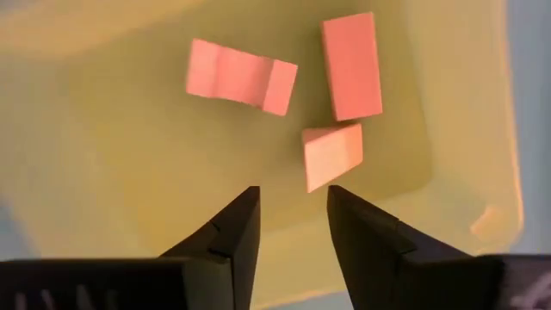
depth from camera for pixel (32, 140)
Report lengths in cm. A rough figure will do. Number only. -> 21
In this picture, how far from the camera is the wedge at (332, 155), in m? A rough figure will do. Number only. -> 0.18
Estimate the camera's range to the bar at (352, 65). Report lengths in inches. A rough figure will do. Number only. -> 7
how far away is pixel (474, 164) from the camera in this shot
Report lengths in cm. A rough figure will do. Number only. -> 21
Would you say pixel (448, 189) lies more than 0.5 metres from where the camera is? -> No.
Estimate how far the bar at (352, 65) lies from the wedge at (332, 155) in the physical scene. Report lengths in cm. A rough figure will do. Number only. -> 6
